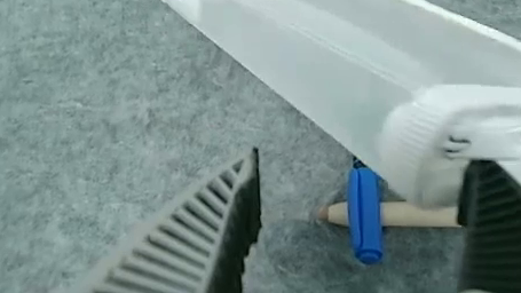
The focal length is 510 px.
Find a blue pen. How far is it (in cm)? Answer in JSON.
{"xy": [363, 214], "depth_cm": 21.3}
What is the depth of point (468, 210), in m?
0.10
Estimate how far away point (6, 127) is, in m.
0.27
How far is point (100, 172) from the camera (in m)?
0.25
